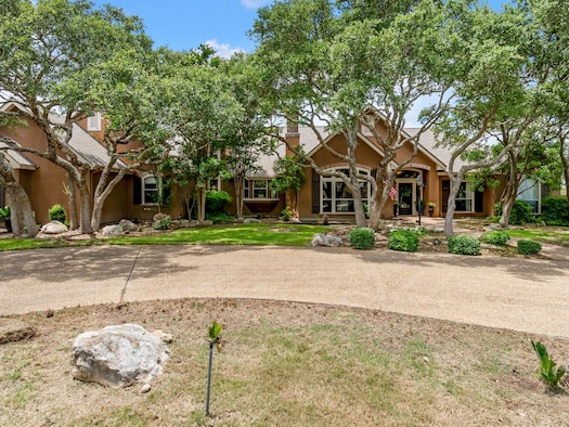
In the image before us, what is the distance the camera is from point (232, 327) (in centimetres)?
557

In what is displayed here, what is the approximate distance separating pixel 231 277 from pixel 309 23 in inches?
378

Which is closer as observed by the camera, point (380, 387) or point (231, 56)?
point (380, 387)

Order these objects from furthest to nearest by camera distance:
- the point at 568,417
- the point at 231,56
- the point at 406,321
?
the point at 231,56 > the point at 406,321 > the point at 568,417

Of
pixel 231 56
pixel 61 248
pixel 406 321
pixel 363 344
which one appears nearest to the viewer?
pixel 363 344

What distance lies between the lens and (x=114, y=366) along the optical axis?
4.11 metres

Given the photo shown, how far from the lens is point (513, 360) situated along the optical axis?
4809mm

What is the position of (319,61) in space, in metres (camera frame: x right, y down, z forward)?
(1.16, -5.13, 12.46)

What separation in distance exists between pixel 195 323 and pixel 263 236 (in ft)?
30.2

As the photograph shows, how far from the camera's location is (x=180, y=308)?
20.9 feet

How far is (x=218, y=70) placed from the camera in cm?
1640

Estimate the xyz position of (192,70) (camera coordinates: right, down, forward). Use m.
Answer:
(-3.49, -5.40, 13.93)

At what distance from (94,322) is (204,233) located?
10289 mm

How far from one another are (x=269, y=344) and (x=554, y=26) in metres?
12.3

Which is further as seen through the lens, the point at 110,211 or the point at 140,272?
the point at 110,211

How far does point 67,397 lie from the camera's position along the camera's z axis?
387cm

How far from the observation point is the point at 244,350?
15.9 feet

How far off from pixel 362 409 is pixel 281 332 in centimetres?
190

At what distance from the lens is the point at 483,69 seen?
10.5 metres

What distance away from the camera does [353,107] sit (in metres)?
11.6

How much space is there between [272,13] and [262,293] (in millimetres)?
10203

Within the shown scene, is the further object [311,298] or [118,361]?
[311,298]

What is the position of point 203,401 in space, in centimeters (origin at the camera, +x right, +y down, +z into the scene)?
(-81, 186, 382)
